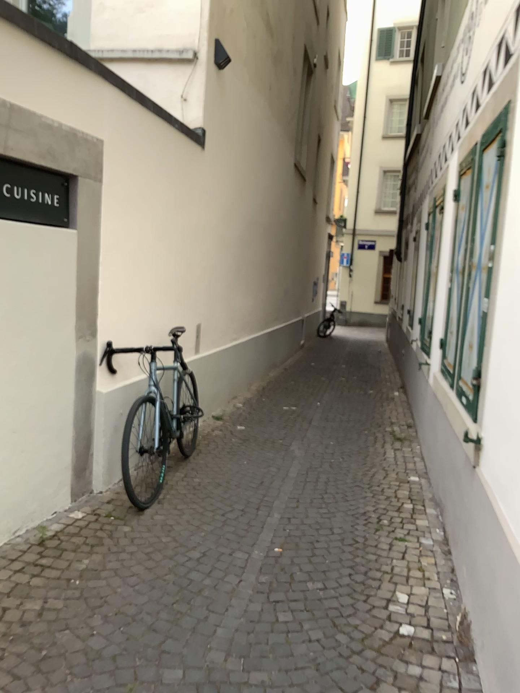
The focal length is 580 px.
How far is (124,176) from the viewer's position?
3.72 metres

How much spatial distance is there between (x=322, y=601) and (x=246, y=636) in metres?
0.44

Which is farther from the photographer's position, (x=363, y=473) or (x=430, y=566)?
(x=363, y=473)

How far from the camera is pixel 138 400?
3922mm

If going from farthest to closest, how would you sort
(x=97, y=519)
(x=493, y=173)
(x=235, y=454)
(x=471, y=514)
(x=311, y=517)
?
(x=235, y=454)
(x=311, y=517)
(x=97, y=519)
(x=493, y=173)
(x=471, y=514)

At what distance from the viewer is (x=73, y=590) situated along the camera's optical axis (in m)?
2.56

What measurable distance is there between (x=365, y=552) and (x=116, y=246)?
2329mm

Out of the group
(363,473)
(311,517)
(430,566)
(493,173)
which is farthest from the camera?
(363,473)

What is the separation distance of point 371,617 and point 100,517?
1589mm

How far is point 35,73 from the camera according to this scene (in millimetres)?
2762

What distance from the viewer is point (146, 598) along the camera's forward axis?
2.58m

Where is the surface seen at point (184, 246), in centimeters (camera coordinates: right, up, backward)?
(-63, 80, -475)

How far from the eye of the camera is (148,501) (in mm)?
3598

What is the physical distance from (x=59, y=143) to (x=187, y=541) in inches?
87.0

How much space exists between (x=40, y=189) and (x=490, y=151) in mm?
2259

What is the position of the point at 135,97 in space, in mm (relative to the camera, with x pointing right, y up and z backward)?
(-810, 1593, -3760)

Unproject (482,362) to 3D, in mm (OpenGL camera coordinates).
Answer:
(1037, -86, -2738)

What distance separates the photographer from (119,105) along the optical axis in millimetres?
3561

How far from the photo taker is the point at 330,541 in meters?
3.29

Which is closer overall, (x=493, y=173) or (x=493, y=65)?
(x=493, y=173)

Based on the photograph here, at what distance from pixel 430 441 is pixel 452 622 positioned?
1985mm

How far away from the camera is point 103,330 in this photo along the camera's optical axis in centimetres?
357
